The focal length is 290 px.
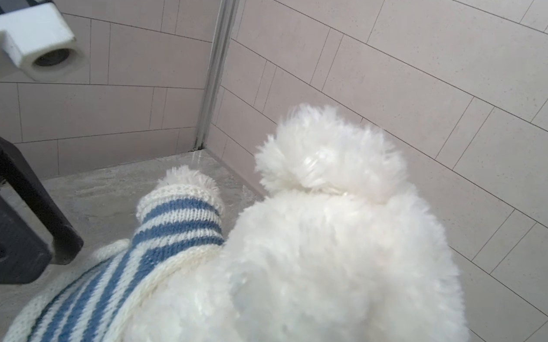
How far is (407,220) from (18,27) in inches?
7.72

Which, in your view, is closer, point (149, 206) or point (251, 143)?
point (149, 206)

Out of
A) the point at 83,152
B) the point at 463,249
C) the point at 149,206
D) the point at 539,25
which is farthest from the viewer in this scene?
the point at 83,152

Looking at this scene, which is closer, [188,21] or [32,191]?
[32,191]

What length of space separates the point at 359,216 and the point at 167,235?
0.113 m

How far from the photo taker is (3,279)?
0.139 m

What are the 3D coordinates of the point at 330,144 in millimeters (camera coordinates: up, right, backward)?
(8, 18, -91)

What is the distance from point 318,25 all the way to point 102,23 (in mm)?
466

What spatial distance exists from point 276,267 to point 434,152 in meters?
0.588

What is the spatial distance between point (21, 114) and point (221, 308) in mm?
734

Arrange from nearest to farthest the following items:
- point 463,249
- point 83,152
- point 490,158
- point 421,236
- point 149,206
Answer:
point 421,236, point 149,206, point 490,158, point 463,249, point 83,152

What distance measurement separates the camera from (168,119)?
88.3cm

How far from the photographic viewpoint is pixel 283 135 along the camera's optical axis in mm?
100

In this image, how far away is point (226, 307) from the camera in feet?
0.340

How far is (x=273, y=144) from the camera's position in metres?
0.104

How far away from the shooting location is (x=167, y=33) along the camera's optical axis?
75.7 centimetres

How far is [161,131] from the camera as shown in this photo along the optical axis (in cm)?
88.9

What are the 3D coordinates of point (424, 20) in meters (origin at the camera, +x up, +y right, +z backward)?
(0.270, 0.290, -0.537)

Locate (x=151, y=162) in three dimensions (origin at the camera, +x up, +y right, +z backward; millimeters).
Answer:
(20, -325, -817)

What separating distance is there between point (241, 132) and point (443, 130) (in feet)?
1.817

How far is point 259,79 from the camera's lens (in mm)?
818

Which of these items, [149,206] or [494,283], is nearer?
[149,206]

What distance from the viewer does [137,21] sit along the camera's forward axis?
2.296 feet
